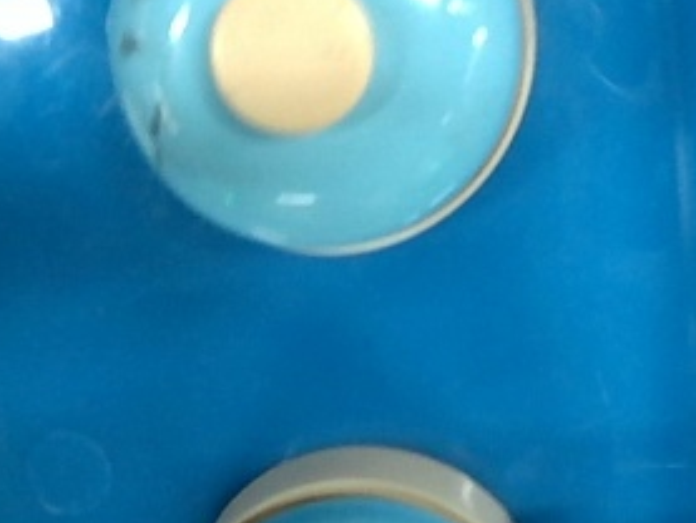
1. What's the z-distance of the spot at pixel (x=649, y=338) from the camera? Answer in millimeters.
163 mm
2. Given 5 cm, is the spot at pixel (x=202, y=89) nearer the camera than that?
no
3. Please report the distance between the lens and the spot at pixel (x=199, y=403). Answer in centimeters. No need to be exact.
18 cm
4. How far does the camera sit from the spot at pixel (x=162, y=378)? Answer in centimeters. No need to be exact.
18 cm
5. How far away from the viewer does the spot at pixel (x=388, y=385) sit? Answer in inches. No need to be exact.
7 in
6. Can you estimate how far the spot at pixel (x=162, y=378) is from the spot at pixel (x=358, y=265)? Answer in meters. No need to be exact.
0.04 m
